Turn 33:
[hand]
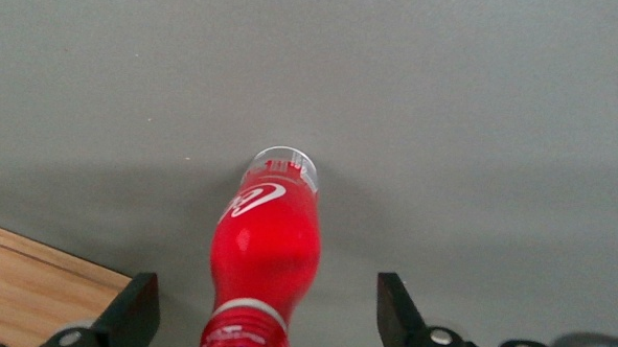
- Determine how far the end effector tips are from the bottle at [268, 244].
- Approximately 1.5 cm.
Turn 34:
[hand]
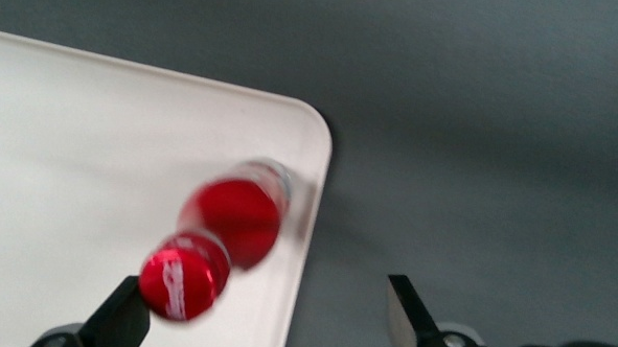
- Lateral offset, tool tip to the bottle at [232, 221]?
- 1.6 cm left.
